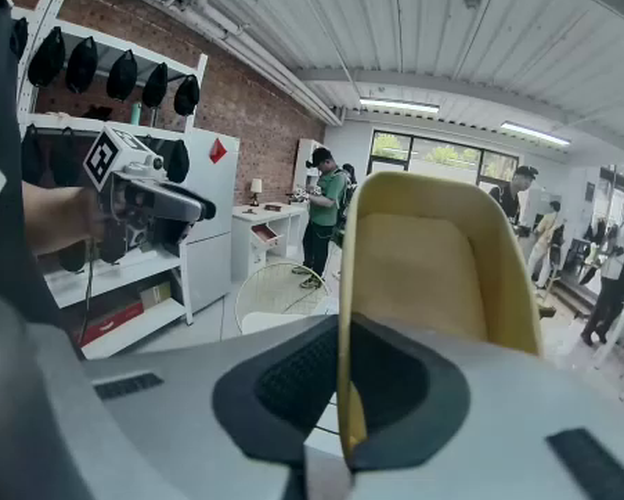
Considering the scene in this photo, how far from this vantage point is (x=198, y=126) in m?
1.849

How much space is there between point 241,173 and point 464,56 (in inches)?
119.66

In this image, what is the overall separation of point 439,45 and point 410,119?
2.489m

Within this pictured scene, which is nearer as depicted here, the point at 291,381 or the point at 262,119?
the point at 291,381

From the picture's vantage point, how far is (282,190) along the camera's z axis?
3.714 metres

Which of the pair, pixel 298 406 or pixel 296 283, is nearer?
pixel 298 406

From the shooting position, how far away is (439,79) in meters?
1.800

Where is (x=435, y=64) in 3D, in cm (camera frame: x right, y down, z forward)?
(138.9, -215.1, 158.0)

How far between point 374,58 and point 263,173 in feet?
7.431

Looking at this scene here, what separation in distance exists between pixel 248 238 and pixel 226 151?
1049mm

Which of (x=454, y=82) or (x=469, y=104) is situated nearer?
(x=454, y=82)

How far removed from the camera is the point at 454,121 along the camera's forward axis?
10.097 ft

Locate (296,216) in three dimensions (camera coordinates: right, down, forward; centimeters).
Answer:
(-24.4, -51.5, 326.1)

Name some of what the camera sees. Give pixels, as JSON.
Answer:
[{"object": "tan plastic container", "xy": [425, 274]}]

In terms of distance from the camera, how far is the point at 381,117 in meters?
3.739

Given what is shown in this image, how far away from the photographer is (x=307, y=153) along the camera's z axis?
11.692ft

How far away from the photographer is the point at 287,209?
3.056 meters

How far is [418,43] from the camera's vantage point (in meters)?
1.333
